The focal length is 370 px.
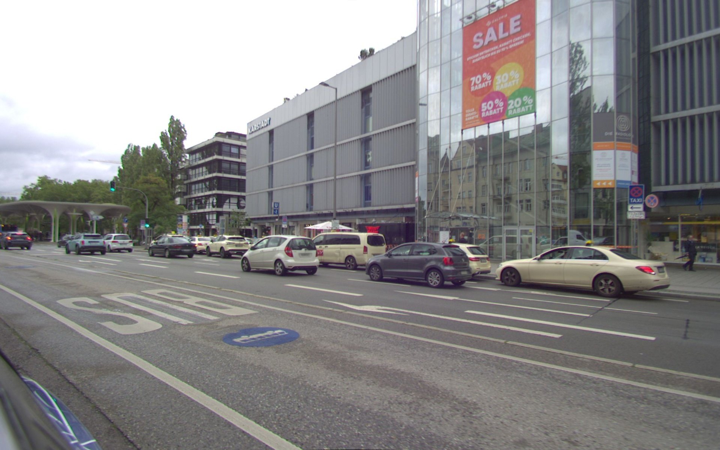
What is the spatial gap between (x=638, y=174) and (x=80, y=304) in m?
24.1

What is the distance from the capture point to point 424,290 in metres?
11.7

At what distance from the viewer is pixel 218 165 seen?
262ft

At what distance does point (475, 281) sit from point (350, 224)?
34.7 meters

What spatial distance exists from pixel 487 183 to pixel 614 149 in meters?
6.76

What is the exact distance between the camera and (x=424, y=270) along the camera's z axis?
11933 mm

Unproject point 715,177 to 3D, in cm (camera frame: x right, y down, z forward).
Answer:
(1934, -243, 2004)

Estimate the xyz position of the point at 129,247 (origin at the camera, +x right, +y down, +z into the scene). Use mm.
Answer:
(-18755, 1934, 31181)

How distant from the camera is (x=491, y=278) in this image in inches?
450

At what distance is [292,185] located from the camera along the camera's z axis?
5277 cm

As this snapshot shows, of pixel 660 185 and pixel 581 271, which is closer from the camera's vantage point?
pixel 581 271

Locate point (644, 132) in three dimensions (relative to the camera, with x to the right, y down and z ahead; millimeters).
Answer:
(16905, -5167, 21777)

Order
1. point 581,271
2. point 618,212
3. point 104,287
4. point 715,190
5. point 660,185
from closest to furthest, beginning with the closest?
point 104,287 < point 581,271 < point 618,212 < point 715,190 < point 660,185

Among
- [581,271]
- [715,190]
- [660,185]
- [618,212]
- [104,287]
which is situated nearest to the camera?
[104,287]

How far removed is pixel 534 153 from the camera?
21.3 meters

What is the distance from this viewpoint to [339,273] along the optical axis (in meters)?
17.8

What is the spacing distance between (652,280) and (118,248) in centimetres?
3432

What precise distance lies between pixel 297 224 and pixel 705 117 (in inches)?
1752

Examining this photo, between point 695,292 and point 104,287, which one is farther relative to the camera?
point 695,292

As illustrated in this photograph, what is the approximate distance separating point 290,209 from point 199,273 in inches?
1477

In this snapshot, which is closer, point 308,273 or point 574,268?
point 574,268

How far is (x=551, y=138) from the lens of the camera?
2060cm

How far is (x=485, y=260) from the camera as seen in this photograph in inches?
447
